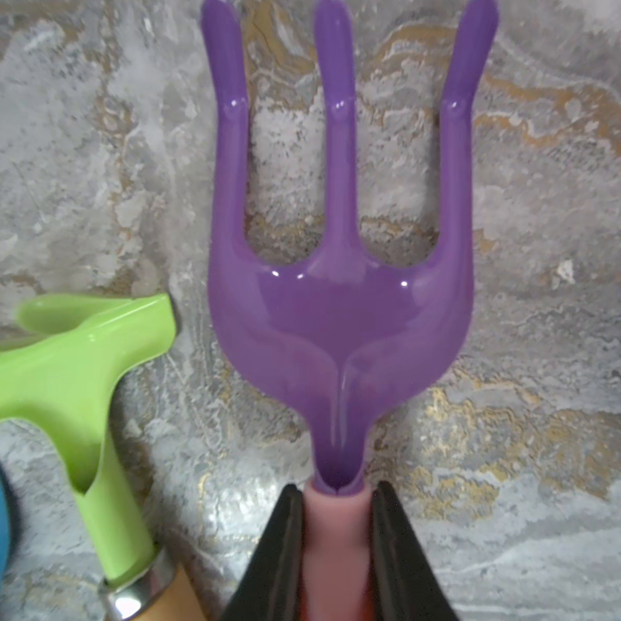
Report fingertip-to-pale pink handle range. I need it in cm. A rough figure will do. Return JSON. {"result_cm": 2}
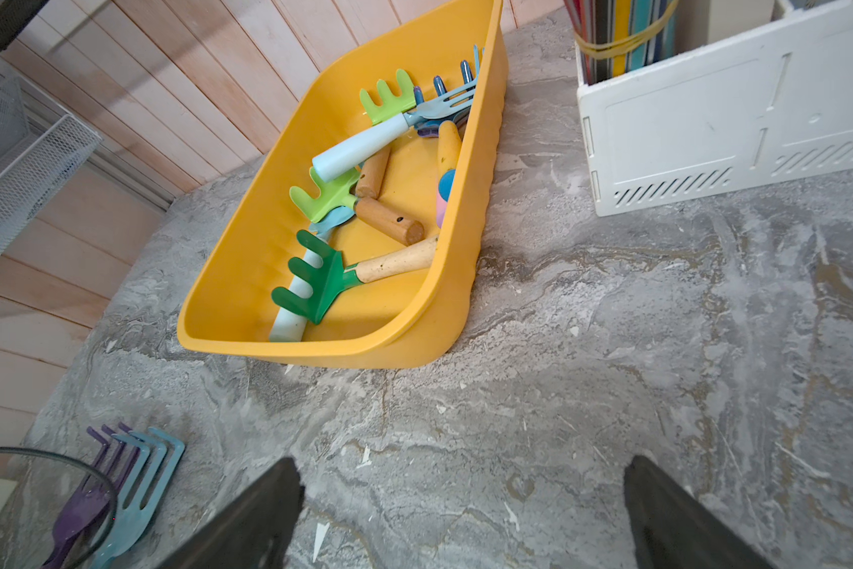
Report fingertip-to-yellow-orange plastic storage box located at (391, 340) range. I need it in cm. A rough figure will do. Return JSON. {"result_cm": 9}
